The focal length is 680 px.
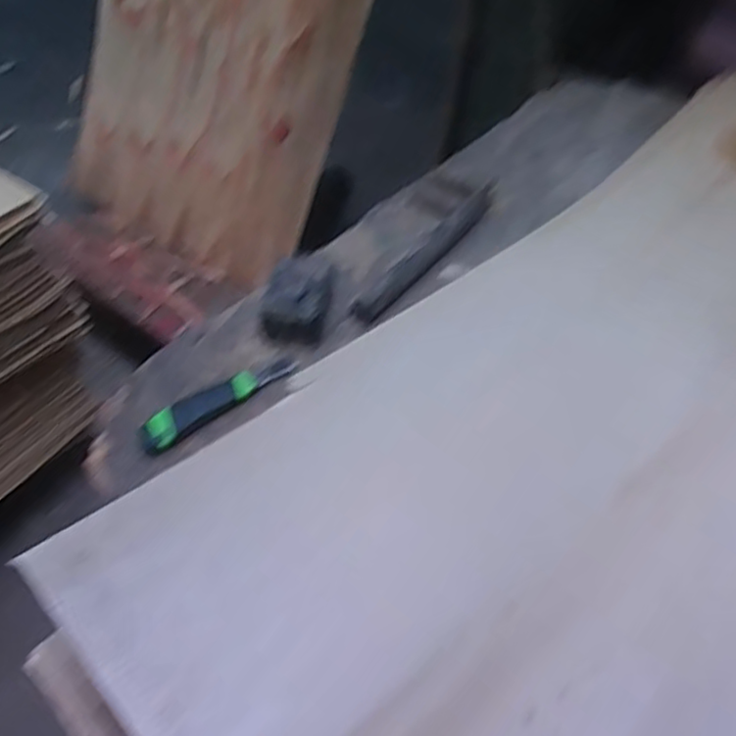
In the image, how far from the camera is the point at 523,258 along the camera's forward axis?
812mm

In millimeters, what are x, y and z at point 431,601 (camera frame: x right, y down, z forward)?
(42, 160, 496)

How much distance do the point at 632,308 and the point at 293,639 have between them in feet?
1.810

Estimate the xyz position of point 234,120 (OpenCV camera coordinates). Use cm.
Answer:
(-35.1, -65.5, 171.3)

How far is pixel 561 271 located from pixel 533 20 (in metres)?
0.656

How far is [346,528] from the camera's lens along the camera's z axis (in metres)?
0.512

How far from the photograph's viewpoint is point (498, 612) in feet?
1.666

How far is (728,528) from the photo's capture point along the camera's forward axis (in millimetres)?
647

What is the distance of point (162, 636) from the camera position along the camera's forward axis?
1.386 ft

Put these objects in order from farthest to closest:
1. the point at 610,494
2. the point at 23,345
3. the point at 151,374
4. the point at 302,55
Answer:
the point at 302,55 > the point at 23,345 > the point at 151,374 > the point at 610,494

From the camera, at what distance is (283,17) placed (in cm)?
158.7

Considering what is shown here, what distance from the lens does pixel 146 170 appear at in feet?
6.075

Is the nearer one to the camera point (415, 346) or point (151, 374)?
point (415, 346)

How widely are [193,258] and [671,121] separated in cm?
126.7

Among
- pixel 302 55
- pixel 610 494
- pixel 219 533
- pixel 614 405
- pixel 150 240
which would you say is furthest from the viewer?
pixel 150 240

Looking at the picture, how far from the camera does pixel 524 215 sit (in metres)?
1.007

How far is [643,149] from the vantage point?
1.040m

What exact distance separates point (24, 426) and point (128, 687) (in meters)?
1.011

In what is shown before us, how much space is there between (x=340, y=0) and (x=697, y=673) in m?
1.513

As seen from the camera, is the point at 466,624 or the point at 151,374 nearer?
the point at 466,624

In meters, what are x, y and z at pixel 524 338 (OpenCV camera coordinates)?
(0.162, -0.033, 0.731)

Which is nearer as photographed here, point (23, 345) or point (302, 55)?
point (23, 345)

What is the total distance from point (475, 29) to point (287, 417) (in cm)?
105.5
